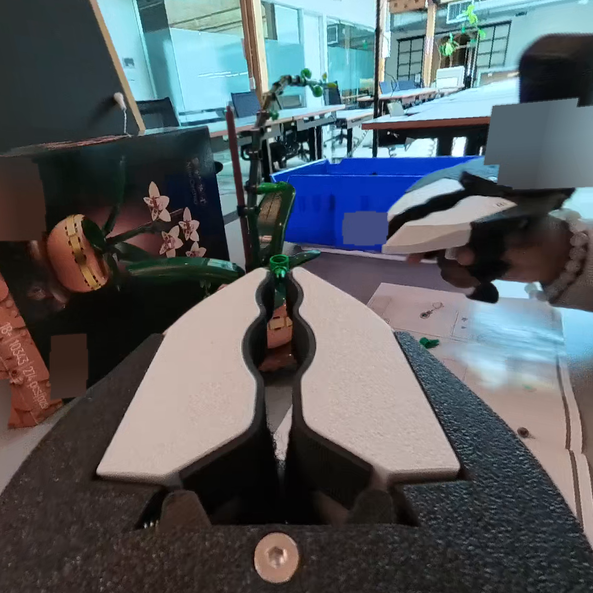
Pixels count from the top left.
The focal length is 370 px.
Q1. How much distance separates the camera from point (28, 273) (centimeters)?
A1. 25.6

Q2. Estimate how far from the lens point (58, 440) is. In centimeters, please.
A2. 6.7

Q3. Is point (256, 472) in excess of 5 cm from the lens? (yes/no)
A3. yes

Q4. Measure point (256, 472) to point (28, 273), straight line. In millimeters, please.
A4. 261

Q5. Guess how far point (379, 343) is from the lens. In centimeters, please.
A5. 9.3

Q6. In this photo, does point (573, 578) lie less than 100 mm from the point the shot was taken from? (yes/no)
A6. yes

